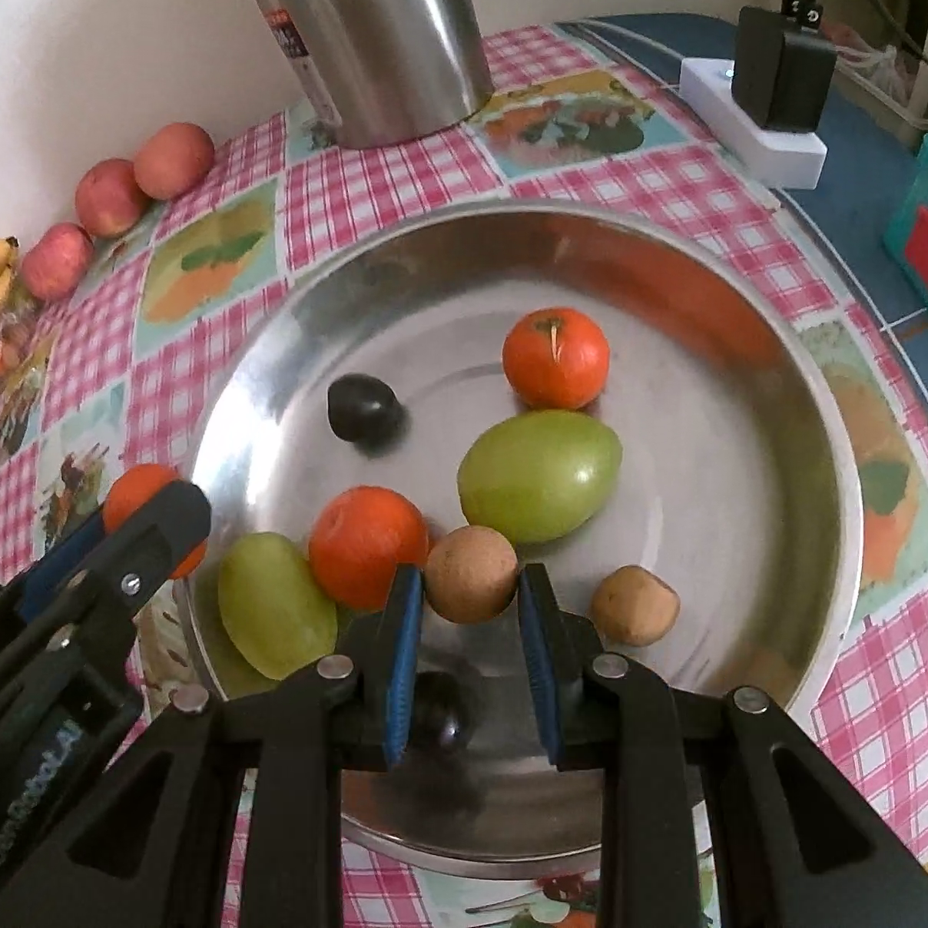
**Question:** Can you work out the 3D position of the dark round plum relative to the camera? Please use x right, y down, z forward and give the numbers in cm.
**Answer:** [-3.7, -1.8, 16.9]

